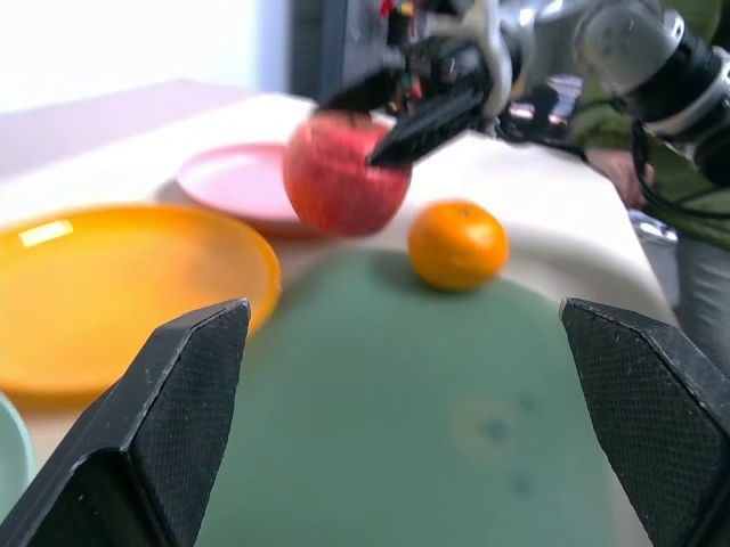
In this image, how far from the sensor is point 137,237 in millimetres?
352

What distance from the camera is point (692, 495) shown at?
61 millimetres

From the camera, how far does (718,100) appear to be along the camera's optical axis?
0.291 meters

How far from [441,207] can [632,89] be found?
0.492 feet

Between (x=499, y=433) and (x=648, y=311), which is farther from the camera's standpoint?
(x=648, y=311)

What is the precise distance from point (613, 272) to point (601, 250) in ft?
0.149

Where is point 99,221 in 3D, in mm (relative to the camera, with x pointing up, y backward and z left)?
(43, -350, 209)

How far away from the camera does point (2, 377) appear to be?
0.684 ft

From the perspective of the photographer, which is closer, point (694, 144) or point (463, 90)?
point (463, 90)

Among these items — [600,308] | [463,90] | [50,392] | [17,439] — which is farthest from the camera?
[463,90]

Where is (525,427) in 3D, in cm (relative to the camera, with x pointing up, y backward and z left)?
(-8.0, -23.5, -8.4)

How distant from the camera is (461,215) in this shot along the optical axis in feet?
1.052

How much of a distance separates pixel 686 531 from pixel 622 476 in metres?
0.016

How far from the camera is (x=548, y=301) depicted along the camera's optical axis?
34.1cm

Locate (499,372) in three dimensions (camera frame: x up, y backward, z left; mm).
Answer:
(-58, -269, -80)

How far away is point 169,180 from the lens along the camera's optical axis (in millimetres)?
459

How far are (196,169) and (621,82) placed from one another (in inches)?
15.29

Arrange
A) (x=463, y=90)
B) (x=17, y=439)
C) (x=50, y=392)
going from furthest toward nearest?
(x=463, y=90) → (x=50, y=392) → (x=17, y=439)

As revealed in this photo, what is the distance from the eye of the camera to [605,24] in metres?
0.277

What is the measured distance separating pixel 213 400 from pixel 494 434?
18.6 centimetres

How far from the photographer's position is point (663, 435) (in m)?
0.068
